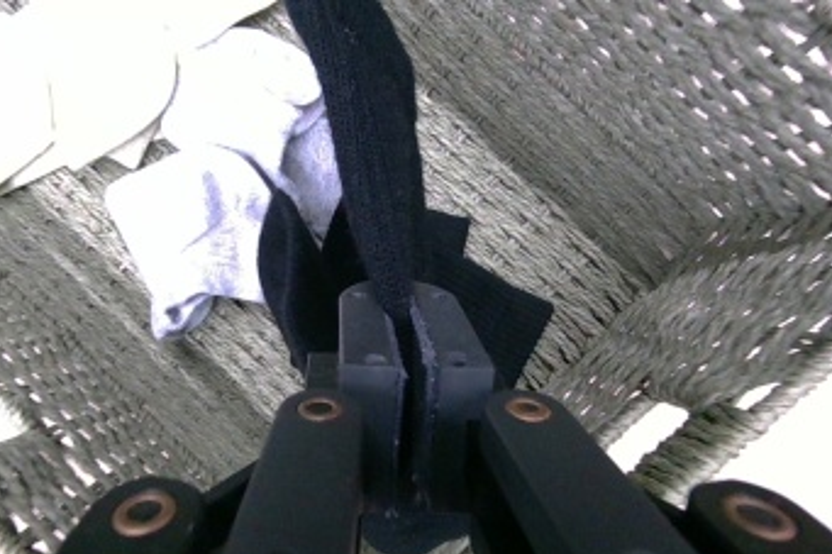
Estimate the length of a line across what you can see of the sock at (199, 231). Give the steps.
Physical span ≈ 6.4 cm
Edges: (173, 157), (224, 297)
Span in the image = √((224 - 173)² + (297 - 157)²) = 149 px
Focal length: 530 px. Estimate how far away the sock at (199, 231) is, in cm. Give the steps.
Depth = focal length · physical span / span in the image = 530 · 6.4 / 149 = 22.8 cm
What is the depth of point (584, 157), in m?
0.241
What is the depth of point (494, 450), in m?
0.069
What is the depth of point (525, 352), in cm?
23.9
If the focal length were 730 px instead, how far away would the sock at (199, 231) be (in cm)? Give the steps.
Depth = focal length · physical span / span in the image = 730 · 6.4 / 149 = 31.4 cm
